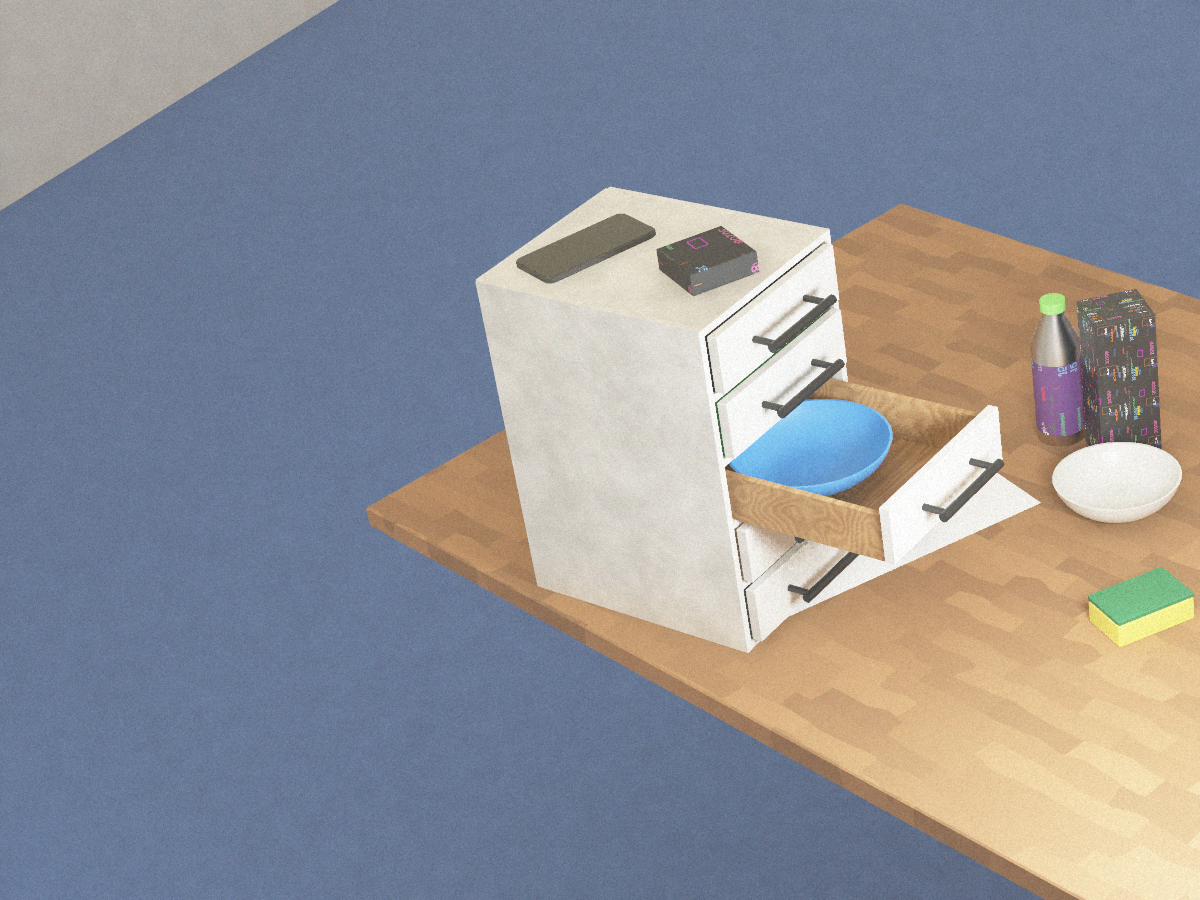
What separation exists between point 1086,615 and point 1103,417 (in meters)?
0.31

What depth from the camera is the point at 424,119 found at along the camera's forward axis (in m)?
6.44

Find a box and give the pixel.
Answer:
(707, 260)

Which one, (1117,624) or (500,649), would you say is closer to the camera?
(1117,624)

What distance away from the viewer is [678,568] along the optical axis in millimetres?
2814

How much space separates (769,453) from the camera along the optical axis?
2817mm

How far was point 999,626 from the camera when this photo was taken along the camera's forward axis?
109.56 inches

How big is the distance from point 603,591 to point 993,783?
0.56 metres

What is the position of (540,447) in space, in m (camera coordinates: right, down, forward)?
(-0.068, -0.003, 2.858)

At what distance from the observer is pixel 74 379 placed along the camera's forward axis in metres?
5.51

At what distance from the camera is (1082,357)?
3004 millimetres

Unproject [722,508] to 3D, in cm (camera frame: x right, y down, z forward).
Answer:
(13.2, 6.3, 271.7)

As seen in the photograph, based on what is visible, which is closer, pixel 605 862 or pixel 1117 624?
pixel 1117 624

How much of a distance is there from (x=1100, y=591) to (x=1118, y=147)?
10.214 feet

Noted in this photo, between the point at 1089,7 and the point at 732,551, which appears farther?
the point at 1089,7

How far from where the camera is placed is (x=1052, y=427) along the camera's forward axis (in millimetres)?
3065

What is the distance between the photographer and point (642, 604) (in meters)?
2.89

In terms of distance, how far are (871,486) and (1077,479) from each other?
14.00 inches

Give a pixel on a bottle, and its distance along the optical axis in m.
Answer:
(1057, 376), 3.025 m
